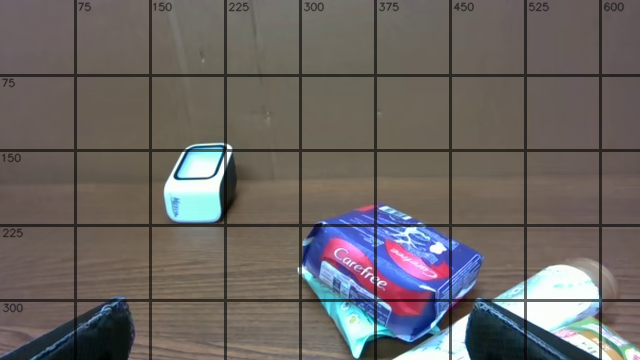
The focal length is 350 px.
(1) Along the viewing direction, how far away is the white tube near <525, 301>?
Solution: Approximately 28.0 cm
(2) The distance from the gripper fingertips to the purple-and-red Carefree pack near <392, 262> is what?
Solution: Approximately 19.7 cm
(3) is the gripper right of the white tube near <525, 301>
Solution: No
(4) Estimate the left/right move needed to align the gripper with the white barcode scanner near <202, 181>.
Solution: 14.6 cm left
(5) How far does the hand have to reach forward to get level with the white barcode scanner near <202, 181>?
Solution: Approximately 40.4 cm
